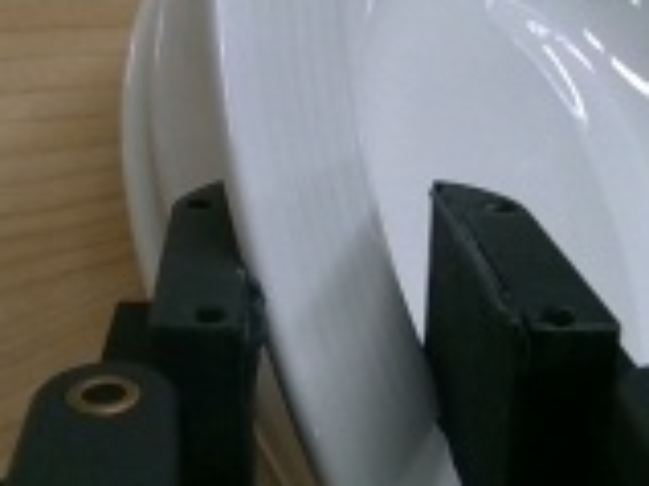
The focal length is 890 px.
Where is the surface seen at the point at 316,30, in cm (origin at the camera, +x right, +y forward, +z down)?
(-0.1, 9.7, -2.3)

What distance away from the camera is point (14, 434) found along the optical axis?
0.137m

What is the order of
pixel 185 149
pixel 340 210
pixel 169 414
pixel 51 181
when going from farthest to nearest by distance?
1. pixel 51 181
2. pixel 185 149
3. pixel 340 210
4. pixel 169 414

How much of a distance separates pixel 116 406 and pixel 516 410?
0.033 metres

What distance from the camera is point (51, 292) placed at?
0.506 feet

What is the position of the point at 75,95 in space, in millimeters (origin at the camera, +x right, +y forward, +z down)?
(-52, 181, -31)

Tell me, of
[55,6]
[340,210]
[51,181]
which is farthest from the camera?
[55,6]

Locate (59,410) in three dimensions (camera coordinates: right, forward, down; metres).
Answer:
(-0.020, 0.066, 0.013)

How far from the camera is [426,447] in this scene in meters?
0.096

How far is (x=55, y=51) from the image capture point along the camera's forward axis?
7.25 inches

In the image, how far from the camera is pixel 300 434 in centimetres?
8.5

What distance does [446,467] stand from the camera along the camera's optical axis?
0.320 feet

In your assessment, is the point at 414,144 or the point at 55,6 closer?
the point at 414,144

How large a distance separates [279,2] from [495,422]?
48 millimetres

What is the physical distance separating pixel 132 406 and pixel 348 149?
0.134ft

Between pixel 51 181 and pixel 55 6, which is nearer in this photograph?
pixel 51 181

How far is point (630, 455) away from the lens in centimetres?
6.8

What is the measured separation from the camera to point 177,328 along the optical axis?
7.4cm

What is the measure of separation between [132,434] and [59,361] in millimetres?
90

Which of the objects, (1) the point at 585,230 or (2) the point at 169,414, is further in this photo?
(1) the point at 585,230

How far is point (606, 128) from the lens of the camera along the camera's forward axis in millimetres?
213
